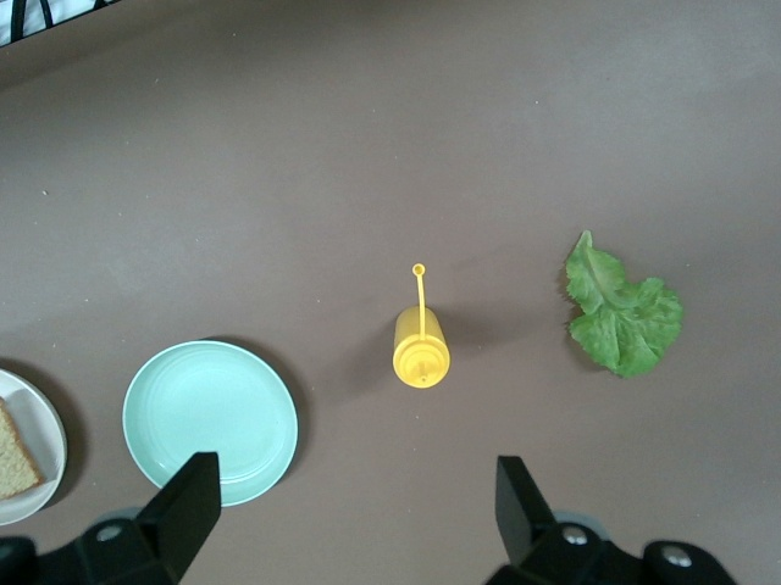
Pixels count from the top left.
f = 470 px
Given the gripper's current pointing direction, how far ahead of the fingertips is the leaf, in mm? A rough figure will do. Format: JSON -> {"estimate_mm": 353}
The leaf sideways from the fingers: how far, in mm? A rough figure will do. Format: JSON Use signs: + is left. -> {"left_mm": -267}
